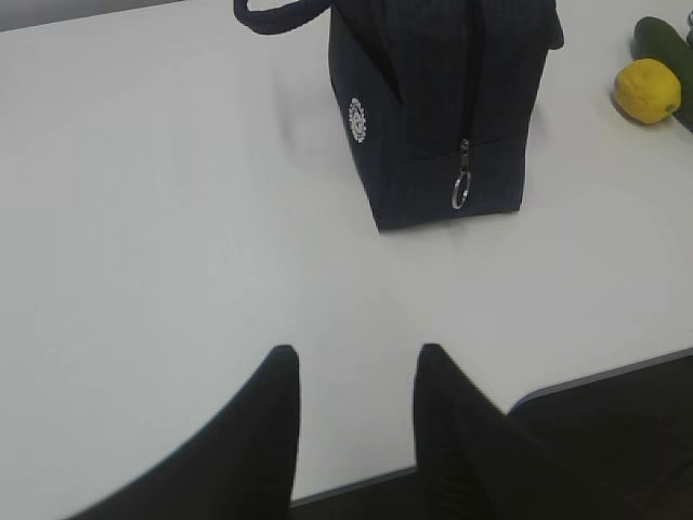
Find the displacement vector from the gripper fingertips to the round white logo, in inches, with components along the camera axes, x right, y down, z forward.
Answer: (0.2, -5.2, 11.1)
